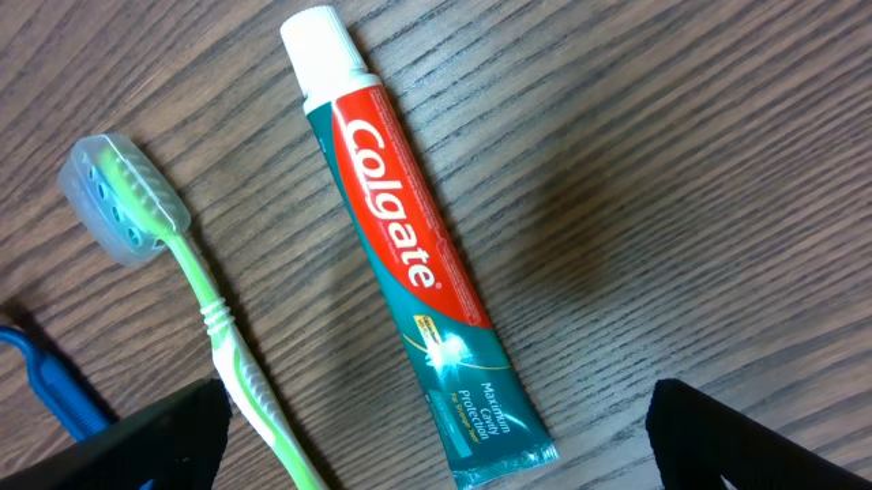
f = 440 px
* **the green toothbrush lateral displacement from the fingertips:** 9.0 cm left
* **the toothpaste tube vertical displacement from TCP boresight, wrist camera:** 4.0 cm down
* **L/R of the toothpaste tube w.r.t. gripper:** right
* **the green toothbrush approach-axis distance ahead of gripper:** 4.9 cm
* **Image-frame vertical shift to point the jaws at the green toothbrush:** up
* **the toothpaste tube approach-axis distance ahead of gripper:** 2.5 cm
